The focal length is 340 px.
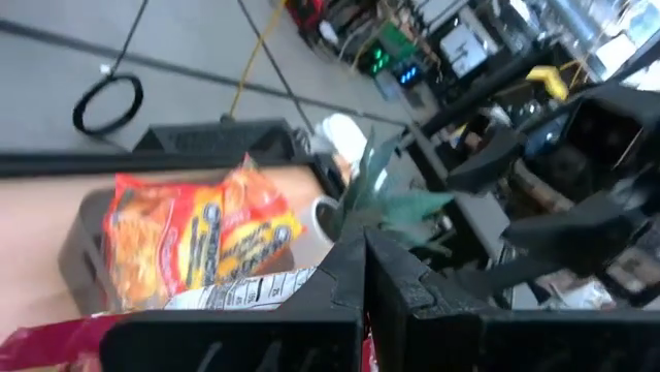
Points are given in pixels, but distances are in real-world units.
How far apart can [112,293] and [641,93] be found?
0.400m

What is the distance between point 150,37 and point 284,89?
112.5 centimetres

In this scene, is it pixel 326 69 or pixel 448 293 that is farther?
pixel 326 69

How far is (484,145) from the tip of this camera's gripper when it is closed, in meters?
0.215

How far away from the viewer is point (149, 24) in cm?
192.5

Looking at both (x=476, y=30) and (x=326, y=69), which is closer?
(x=326, y=69)

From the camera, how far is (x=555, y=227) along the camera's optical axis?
0.207m

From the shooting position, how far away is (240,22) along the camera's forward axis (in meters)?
2.855

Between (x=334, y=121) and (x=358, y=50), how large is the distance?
3.378 metres

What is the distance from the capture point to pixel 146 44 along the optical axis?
1.819 meters

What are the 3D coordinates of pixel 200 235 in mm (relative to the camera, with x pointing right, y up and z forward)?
(-133, -46, 335)

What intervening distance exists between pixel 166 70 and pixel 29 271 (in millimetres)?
1841

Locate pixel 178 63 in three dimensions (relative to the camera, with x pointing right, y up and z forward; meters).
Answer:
(-0.899, 0.735, 1.940)

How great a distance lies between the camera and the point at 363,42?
451.1 centimetres

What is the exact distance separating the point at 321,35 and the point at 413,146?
3489 mm

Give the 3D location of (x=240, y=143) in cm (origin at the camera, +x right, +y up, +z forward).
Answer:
(-28.4, 14.3, 103.5)

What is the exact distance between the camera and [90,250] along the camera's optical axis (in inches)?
9.89

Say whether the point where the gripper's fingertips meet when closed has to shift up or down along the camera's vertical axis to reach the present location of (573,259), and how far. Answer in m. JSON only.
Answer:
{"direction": "down", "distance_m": 0.028}

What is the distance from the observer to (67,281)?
285mm

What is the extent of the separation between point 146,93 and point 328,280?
6.155 feet

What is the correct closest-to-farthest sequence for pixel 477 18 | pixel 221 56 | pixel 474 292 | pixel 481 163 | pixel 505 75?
pixel 481 163 → pixel 474 292 → pixel 505 75 → pixel 221 56 → pixel 477 18

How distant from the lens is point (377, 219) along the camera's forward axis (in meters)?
0.449

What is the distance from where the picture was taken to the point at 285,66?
3058 millimetres

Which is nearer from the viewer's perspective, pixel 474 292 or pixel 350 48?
pixel 474 292

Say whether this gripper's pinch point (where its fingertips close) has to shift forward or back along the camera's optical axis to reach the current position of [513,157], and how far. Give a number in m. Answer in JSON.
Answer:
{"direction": "forward", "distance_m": 0.161}

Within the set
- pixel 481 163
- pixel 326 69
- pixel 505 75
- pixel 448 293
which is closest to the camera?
pixel 448 293

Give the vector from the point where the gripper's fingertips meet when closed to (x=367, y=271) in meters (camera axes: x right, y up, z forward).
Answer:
(-0.001, -0.002, -0.023)
